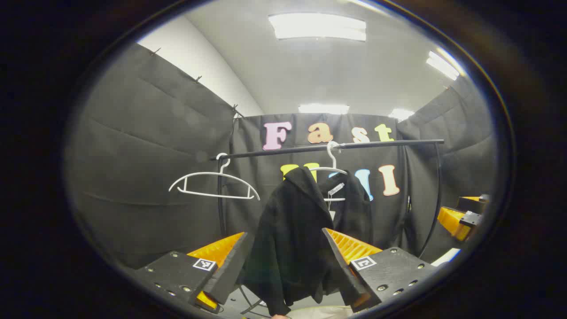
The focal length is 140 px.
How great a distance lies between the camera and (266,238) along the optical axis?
0.294 metres

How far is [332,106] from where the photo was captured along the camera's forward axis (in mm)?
2951

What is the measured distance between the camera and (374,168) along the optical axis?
1.138 metres

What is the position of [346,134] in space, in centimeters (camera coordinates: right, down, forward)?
(64.8, -32.0, 133.1)

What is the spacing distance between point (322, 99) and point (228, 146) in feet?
7.947

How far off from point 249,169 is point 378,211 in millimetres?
1334

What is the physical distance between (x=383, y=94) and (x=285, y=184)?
3.217 metres

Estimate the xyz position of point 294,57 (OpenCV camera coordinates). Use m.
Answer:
(0.188, -1.972, 1.764)

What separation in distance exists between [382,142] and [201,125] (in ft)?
4.345

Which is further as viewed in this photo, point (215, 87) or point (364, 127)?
point (215, 87)

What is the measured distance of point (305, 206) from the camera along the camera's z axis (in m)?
0.330

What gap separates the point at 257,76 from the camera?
2280mm

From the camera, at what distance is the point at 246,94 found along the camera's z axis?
2.547m

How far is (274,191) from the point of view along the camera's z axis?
0.337 meters

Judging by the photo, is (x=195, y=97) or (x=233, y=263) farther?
(x=195, y=97)

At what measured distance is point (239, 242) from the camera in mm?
123

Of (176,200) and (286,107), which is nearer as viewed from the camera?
(176,200)

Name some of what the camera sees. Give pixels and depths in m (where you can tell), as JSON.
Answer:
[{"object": "white hanger", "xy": [333, 169]}, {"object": "black hooded garment", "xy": [297, 230], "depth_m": 0.319}, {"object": "black rail", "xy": [328, 148], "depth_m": 0.458}]
